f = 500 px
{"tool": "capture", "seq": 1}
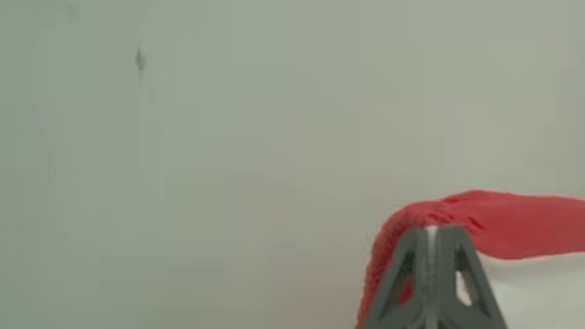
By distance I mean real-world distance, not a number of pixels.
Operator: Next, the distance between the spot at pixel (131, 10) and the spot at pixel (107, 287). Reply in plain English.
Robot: Going straight from the spot at pixel (131, 10) to the spot at pixel (107, 287) covers 149 millimeters.
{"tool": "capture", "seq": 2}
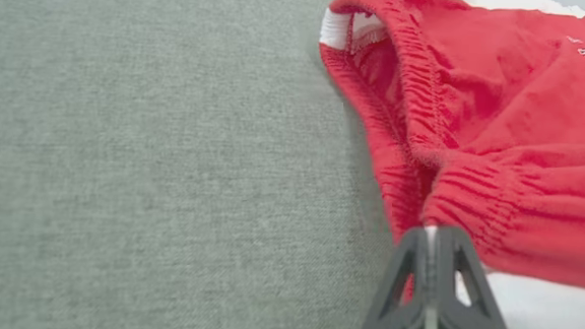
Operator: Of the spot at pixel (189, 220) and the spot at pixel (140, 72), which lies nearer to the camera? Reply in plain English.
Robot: Of the spot at pixel (140, 72) and the spot at pixel (189, 220), the one nearer the lens is the spot at pixel (189, 220).
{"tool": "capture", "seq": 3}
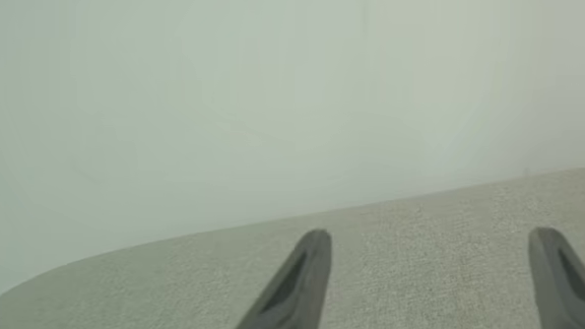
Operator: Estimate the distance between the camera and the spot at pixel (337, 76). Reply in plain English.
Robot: The distance from the camera to the spot at pixel (337, 76) is 529 millimeters.
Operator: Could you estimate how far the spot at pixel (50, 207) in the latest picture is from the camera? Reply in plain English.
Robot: The depth at the spot at pixel (50, 207) in the latest picture is 638 millimeters.
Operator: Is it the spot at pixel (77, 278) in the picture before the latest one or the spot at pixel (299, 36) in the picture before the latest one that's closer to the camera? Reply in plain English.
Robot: Between the spot at pixel (77, 278) in the picture before the latest one and the spot at pixel (299, 36) in the picture before the latest one, the one that comes first in depth is the spot at pixel (77, 278) in the picture before the latest one.
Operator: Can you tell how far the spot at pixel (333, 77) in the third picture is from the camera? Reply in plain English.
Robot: The range from the camera to the spot at pixel (333, 77) in the third picture is 529 millimeters.
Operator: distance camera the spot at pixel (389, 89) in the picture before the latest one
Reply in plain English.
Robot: From where the picture was taken, the spot at pixel (389, 89) in the picture before the latest one is about 237 millimeters away.
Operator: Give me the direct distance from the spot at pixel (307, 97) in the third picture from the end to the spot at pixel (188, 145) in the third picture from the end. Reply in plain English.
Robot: Between the spot at pixel (307, 97) in the third picture from the end and the spot at pixel (188, 145) in the third picture from the end, the distance is 72 millimeters.
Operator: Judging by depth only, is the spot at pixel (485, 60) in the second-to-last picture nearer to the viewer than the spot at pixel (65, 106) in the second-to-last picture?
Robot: no
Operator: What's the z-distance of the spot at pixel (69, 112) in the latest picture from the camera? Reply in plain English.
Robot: The depth of the spot at pixel (69, 112) in the latest picture is 592 millimeters.
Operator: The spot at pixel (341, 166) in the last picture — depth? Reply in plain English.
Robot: From where the picture was taken, the spot at pixel (341, 166) in the last picture is about 561 millimeters away.
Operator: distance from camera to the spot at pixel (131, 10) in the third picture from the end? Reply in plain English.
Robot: The distance from the camera to the spot at pixel (131, 10) in the third picture from the end comes out to 272 millimeters.
